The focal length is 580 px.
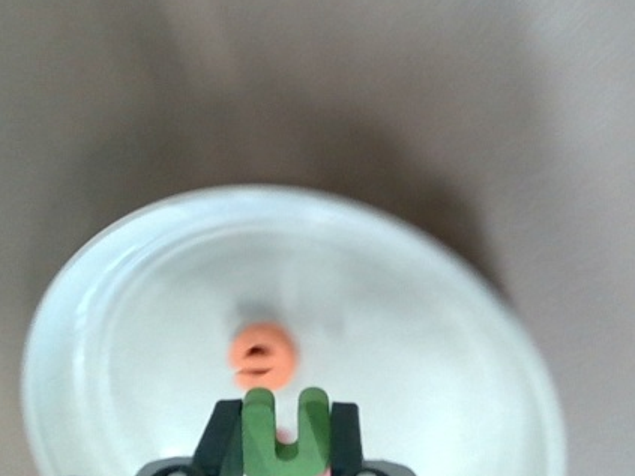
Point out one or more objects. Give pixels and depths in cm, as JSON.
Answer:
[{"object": "dark green letter", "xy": [287, 466], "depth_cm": 15.7}, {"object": "beige plate", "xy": [129, 356], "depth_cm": 23.4}, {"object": "orange letter", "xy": [261, 353], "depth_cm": 21.9}]

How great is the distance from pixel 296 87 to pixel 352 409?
4.12 inches

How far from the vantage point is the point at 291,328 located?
0.218 m

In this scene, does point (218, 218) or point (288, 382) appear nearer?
point (218, 218)

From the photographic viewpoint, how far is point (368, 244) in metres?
0.196

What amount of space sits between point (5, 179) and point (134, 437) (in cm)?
11.7

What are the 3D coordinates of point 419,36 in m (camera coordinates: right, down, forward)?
(0.032, -0.064, 0.182)

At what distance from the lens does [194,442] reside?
24.3 centimetres

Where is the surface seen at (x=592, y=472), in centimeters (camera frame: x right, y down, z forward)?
(10.5, 8.9, 22.0)

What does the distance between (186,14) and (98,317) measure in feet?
0.384

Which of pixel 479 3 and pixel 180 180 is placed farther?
pixel 180 180

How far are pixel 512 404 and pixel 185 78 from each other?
0.528 ft

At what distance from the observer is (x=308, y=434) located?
0.510ft

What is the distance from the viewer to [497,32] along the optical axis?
0.177 meters

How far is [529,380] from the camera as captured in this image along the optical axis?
0.189 m

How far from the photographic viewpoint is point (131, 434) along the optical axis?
9.68 inches

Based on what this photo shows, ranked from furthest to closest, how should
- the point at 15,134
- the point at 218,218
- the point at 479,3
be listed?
the point at 15,134
the point at 218,218
the point at 479,3

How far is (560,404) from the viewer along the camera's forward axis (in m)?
0.214
